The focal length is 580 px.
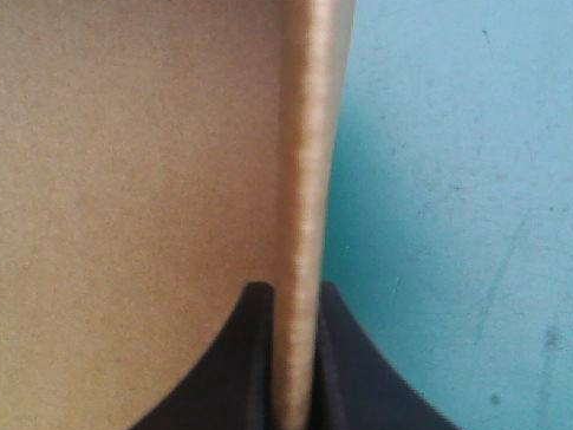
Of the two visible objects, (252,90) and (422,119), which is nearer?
(252,90)

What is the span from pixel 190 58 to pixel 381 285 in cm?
16.1

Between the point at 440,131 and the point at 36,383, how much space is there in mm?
200

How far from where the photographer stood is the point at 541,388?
0.27m

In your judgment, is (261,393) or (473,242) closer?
(261,393)

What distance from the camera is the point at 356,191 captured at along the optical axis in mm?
285

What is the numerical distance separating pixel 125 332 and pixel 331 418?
12.2cm

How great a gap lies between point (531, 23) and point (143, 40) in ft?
0.64

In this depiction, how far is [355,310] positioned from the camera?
0.28 meters

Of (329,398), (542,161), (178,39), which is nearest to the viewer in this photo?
(329,398)

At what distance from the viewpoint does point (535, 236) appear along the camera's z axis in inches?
10.76

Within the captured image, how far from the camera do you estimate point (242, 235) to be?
0.17 meters

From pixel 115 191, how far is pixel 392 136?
0.15 m

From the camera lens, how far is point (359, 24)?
0.28m

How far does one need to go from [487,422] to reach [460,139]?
0.428ft

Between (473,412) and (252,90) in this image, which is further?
(473,412)

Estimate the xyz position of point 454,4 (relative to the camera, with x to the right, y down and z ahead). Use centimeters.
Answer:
(8.1, -10.2, 27.7)

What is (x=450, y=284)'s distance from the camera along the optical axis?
27.9 centimetres

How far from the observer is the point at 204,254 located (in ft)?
0.58

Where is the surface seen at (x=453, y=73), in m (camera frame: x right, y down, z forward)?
(0.080, -0.068, 0.278)

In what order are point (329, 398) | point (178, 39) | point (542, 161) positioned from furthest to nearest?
1. point (542, 161)
2. point (178, 39)
3. point (329, 398)

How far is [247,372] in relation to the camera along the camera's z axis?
86mm

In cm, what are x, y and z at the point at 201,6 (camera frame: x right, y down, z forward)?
(-2.4, -5.8, 16.0)
